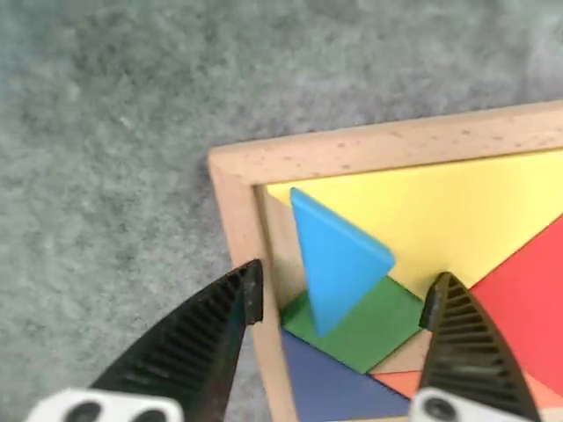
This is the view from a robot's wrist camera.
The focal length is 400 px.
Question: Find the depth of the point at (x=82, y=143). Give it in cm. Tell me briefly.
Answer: Close to 11.1 cm.

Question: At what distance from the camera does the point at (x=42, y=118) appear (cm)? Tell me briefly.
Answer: Estimated at 10.8 cm.

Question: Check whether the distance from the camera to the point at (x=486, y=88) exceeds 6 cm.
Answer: Yes

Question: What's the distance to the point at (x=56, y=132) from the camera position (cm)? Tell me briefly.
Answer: 11.0 cm from the camera.

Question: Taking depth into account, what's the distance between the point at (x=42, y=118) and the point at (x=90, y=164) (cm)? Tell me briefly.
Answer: Around 1.7 cm.

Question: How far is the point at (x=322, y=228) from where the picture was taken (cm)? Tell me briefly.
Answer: That's 11.0 cm.

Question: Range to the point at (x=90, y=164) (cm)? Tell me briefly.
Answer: Somewhere near 11.4 cm.

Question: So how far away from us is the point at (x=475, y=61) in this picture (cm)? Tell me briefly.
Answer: Roughly 10.0 cm.

